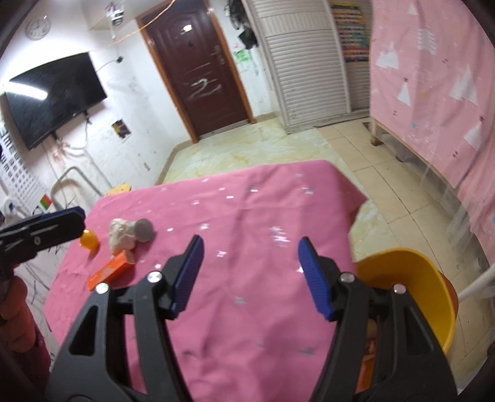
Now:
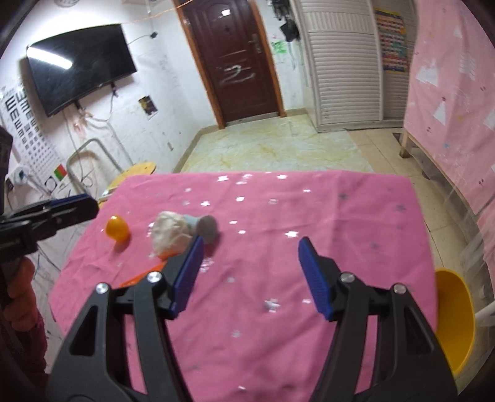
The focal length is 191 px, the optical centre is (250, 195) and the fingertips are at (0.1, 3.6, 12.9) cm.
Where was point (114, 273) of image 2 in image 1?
[87, 276]
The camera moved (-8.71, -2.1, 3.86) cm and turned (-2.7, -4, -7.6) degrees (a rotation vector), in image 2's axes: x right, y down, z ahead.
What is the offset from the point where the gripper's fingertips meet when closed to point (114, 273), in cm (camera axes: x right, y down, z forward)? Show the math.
Match in image 1: (87, 276)
Lens distortion: too large to triangulate
Estimated depth ≈ 20.5 cm
Right of the camera ≈ -19.5 cm
Down from the camera ≈ 11.2 cm
From the fingertips = (right, down, depth) - fingertips = (-19.5, 11.2, 20.5) - (0.1, 3.6, 12.9) = (-19.6, 7.6, 7.6) cm
Between the fingers? no
